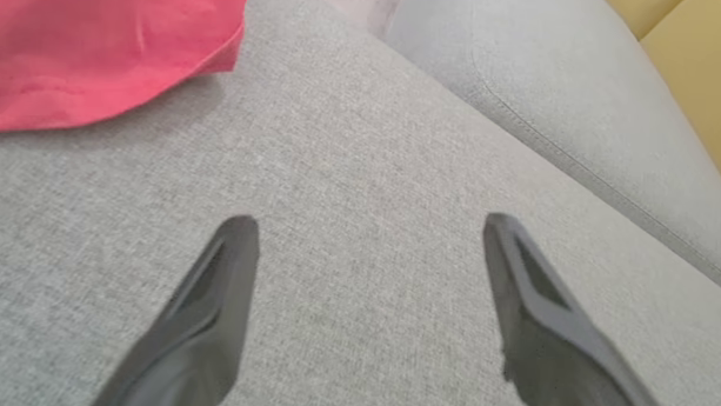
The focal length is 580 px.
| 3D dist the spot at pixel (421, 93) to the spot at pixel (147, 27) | 208 mm |
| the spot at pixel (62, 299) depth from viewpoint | 154 mm |
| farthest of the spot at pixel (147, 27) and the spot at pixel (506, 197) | the spot at pixel (506, 197) |
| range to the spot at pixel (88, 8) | 181 mm |
